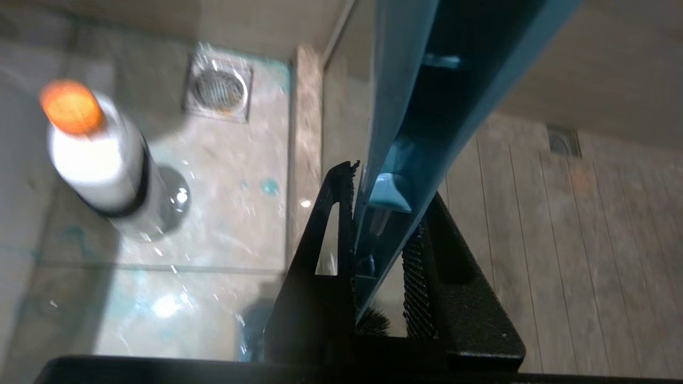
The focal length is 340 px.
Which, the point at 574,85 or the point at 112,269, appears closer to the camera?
the point at 112,269

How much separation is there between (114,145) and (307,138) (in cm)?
28.7

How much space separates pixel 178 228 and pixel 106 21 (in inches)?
13.94

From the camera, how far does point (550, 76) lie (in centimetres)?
62.2

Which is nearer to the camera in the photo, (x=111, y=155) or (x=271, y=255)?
(x=111, y=155)

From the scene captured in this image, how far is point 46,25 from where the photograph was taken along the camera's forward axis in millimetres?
511

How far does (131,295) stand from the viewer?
0.442 metres

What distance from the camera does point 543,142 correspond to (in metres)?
0.785

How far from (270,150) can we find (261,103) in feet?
0.288

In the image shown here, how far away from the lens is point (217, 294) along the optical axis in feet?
1.535

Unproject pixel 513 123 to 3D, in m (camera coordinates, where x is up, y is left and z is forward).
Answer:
(0.151, -0.384, 0.767)

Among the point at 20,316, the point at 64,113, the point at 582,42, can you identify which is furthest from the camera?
the point at 582,42

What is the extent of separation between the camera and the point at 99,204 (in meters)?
0.301

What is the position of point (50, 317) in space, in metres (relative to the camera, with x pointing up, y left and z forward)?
(-0.156, 0.358, 0.409)

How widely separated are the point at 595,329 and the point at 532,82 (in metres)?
0.496

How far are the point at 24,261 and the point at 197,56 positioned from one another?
1.257 ft

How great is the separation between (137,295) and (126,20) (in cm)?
42.0

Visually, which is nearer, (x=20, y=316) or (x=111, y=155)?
(x=111, y=155)

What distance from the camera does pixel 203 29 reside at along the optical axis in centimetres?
54.4

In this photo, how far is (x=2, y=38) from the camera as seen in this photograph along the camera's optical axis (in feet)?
1.591

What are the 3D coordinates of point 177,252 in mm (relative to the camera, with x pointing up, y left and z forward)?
(-87, 232, 474)

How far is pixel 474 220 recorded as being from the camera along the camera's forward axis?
2.106ft

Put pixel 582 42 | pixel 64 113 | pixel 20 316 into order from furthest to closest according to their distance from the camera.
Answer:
pixel 582 42, pixel 20 316, pixel 64 113
